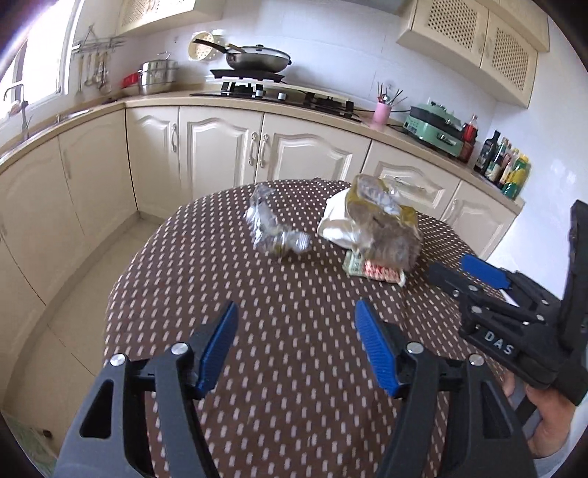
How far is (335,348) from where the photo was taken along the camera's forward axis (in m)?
0.174

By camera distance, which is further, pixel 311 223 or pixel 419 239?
pixel 311 223

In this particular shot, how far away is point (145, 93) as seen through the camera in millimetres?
949

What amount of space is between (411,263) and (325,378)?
16.2 centimetres

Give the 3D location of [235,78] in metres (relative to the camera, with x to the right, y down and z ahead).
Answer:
(-0.277, -0.765, 0.800)

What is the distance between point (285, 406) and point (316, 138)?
80.6cm

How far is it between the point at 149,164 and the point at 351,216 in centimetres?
118.4

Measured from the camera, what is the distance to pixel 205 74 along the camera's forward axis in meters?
1.082

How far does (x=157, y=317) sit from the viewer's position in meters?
0.162

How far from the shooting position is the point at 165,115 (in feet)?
2.561

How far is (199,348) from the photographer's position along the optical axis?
0.074 m

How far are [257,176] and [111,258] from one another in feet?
3.135

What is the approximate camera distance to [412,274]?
0.874 ft

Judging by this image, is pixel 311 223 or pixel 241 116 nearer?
pixel 311 223

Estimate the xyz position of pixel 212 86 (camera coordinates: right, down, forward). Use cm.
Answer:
(-54.7, -103.8, 114.1)

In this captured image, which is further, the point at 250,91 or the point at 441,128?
the point at 250,91

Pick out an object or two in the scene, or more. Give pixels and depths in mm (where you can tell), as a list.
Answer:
- round tabletop (294, 331): 182 mm
- crushed clear plastic wrapper (273, 230)
- white bag (336, 219): 253 mm
- small red-and-green packet (375, 272): 250 mm

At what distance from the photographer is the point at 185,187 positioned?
1013 mm
